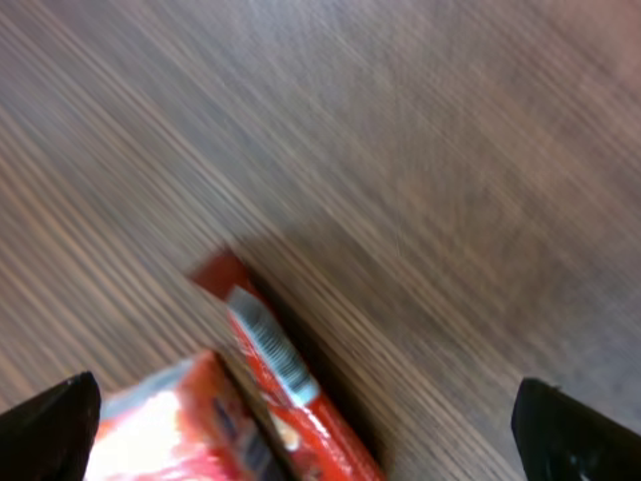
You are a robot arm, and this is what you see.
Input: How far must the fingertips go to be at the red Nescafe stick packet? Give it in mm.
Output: 43 millimeters in a straight line.
